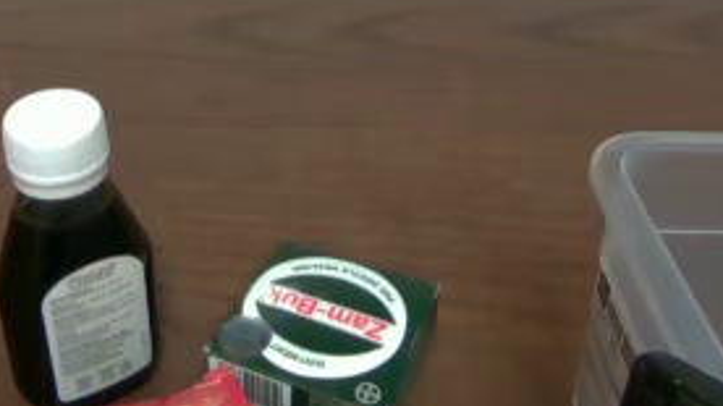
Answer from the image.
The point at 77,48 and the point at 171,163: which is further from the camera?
The point at 77,48.
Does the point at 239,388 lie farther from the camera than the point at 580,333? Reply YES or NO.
NO.
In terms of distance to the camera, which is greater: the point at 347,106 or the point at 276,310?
The point at 347,106.
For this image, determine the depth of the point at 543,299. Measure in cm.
35.6 centimetres.
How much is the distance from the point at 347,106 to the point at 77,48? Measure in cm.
16.9 centimetres.
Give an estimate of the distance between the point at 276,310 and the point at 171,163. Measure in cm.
13.3 centimetres.
